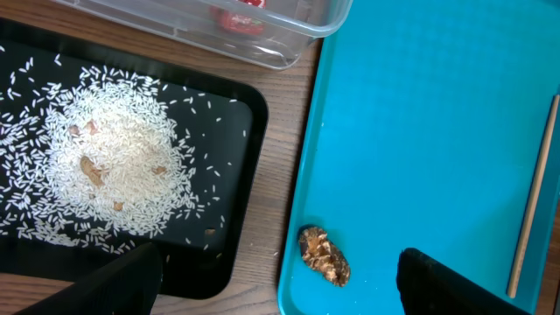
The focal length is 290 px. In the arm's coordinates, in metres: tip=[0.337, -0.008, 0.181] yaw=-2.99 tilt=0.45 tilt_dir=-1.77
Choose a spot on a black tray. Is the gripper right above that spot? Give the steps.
Black tray: at (197, 271)
Spot straight below the gripper: (248, 187)
Offset right in the picture ≈ -0.048 m
Offset up in the picture ≈ -0.083 m
Picture right, in the arm's axes = (cos(yaw), sin(yaw)) = (cos(-2.99), sin(-2.99)) = (-0.989, -0.151)
Picture up, in the arm's axes = (-sin(yaw), cos(yaw)) = (0.151, -0.989)
Move = offset right × picture right + offset up × picture up = -0.048 × (-0.989, -0.151) + (-0.083) × (0.151, -0.989) = (0.035, 0.089) m
Goal = tip + move = (0.337, -0.008) + (0.035, 0.089) = (0.372, 0.081) m
Length of the move = √(0.035² + 0.089²) = 0.096 m
Lined up (within 0.02 m)? 0.096 ≥ 0.02, so no
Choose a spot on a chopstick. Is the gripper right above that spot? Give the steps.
Chopstick: at (514, 280)
Spot straight below the gripper: (248, 187)
Offset right in the picture ≈ 0.310 m
Offset up in the picture ≈ -0.115 m
Picture right, in the arm's axes = (cos(yaw), sin(yaw)) = (cos(-2.99), sin(-2.99)) = (-0.989, -0.151)
Picture up, in the arm's axes = (-sin(yaw), cos(yaw)) = (0.151, -0.989)
Move = offset right × picture right + offset up × picture up = 0.310 × (-0.989, -0.151) + (-0.115) × (0.151, -0.989) = (-0.324, 0.067) m
Goal = tip + move = (0.337, -0.008) + (-0.324, 0.067) = (0.013, 0.059) m
Length of the move = √((-0.324)² + 0.067²) = 0.331 m
Lined up (within 0.02 m)? 0.331 ≥ 0.02, so no
